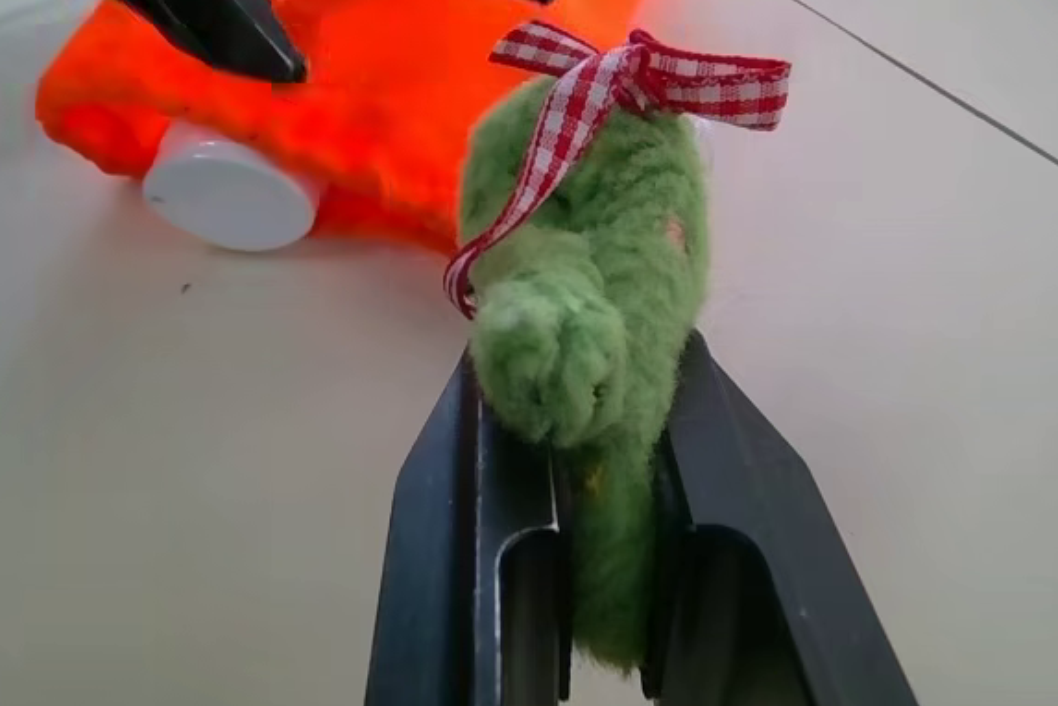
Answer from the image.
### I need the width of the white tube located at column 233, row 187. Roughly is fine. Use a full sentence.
From the image, the width of the white tube located at column 233, row 187 is estimated at 4 centimetres.

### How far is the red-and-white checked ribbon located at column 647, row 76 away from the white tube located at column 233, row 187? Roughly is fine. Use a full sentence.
The red-and-white checked ribbon located at column 647, row 76 and the white tube located at column 233, row 187 are 12 centimetres apart.

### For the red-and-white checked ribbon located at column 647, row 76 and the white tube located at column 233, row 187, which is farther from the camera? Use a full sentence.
Depth comparison of the red-and-white checked ribbon located at column 647, row 76 and the white tube located at column 233, row 187: the farther is the white tube.

